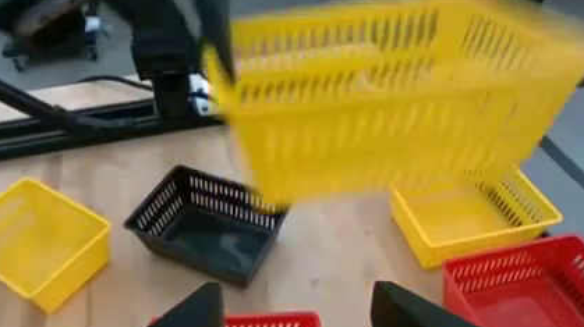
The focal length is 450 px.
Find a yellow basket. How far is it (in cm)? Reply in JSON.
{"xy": [34, 235], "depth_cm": 54.8}
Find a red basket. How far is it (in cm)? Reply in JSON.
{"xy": [538, 291], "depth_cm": 46.1}
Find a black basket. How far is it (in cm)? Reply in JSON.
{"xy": [204, 221], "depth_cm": 55.1}
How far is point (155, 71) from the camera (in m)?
0.610
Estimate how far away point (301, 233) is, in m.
0.536
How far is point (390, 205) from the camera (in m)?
0.530
